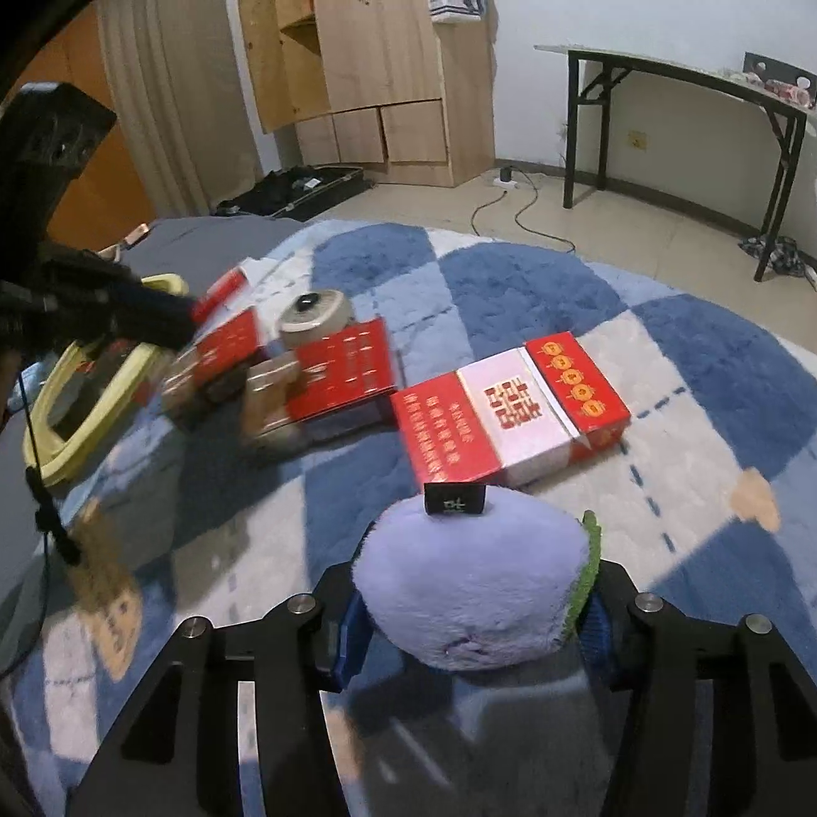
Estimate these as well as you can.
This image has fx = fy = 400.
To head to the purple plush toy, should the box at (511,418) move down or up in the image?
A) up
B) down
B)
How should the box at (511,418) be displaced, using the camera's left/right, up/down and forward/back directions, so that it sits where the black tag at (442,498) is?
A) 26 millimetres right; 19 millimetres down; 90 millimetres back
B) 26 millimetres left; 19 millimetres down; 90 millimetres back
B)
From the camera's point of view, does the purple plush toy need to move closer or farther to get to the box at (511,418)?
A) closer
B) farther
B)
